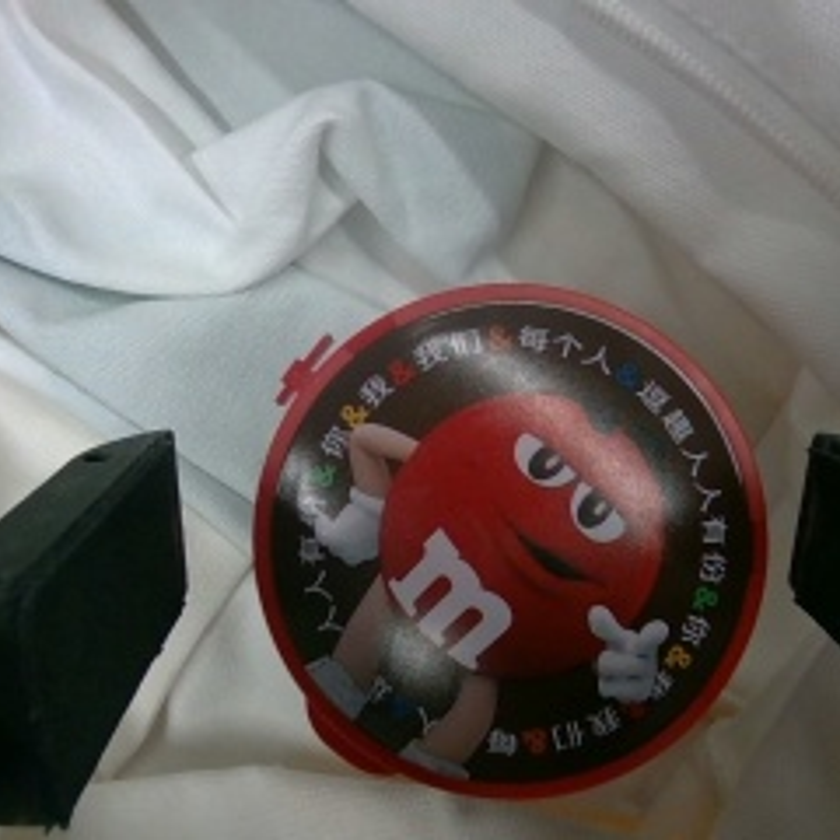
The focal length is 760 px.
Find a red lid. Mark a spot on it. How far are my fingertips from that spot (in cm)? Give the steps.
Where the fingertips would meet: pixel (478, 477), depth ≈ 11.2 cm
Red lid: pixel (512, 533), depth ≈ 9.0 cm
Forward = object depth - fingertip depth = 9.0 - 11.2 = -2.2 cm
Right of the fingertips ≈ 0.2 cm
Down from the fingertips ≈ 0.5 cm
Total distance = sqrt(forward^2 + right^2 + down^2) = sqrt((-2.2)^2 + 0.2^2 + 0.5^2) = 2.3 cm
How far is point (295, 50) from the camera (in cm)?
16.3
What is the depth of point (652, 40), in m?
0.11
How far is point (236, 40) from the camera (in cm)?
16.4
